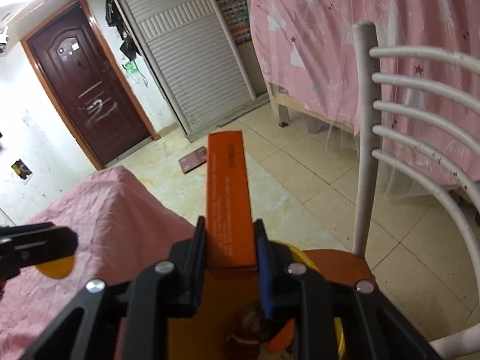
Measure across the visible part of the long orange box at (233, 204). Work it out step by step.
Actual size: about 2.2 cm
Endpoints: (206, 204), (250, 204)
Size in pixels = 250 - 206 = 44 px
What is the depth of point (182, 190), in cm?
160.1
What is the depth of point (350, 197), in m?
1.010
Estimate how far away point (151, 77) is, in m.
2.253
